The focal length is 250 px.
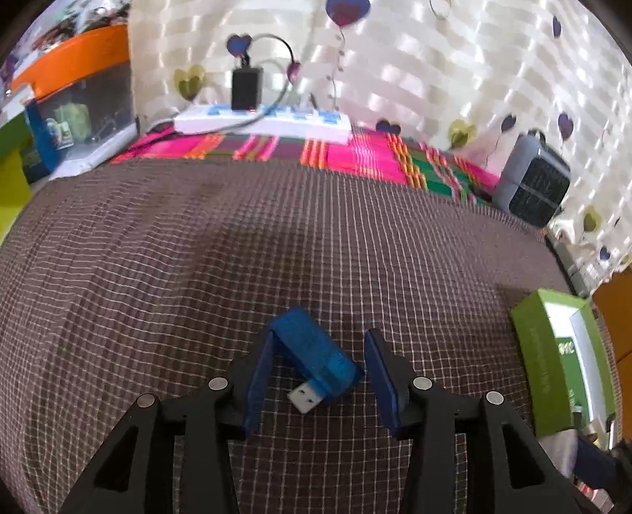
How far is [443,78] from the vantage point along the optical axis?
0.291 m

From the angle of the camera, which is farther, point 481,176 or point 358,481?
point 481,176

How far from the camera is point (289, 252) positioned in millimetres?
170

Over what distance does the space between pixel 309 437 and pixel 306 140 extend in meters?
0.317

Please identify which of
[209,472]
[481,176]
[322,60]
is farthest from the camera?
[481,176]

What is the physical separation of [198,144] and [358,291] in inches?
10.58

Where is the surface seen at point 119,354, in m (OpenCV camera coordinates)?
(-0.110, 0.053, 0.100)

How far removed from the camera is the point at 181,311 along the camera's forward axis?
127mm

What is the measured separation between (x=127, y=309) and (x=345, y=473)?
0.496 ft

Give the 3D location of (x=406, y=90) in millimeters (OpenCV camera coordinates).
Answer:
(145, -272, 324)

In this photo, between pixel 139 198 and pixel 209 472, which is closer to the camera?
pixel 209 472

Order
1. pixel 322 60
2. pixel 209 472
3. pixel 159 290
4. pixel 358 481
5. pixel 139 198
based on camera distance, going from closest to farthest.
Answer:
pixel 209 472 → pixel 358 481 → pixel 159 290 → pixel 139 198 → pixel 322 60

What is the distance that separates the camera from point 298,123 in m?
0.297

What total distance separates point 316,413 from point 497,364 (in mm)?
133

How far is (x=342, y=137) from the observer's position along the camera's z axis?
1.013 feet

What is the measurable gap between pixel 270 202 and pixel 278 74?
280 millimetres

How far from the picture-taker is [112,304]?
0.118 metres

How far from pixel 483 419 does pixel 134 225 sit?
239 mm

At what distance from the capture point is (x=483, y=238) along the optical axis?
23.2 cm

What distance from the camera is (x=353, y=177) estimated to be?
0.827 ft

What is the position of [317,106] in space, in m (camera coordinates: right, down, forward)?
(0.002, -0.253, 0.368)

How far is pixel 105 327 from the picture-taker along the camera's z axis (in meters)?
0.107

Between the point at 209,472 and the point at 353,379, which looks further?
the point at 353,379
